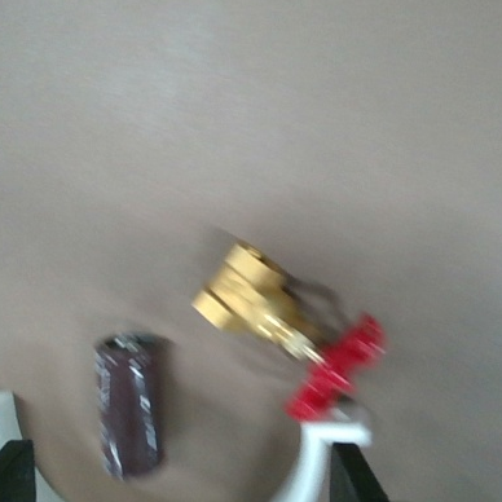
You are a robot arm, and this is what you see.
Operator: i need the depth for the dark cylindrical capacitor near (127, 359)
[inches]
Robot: 8.7
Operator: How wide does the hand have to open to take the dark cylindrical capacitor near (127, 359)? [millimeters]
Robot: 28
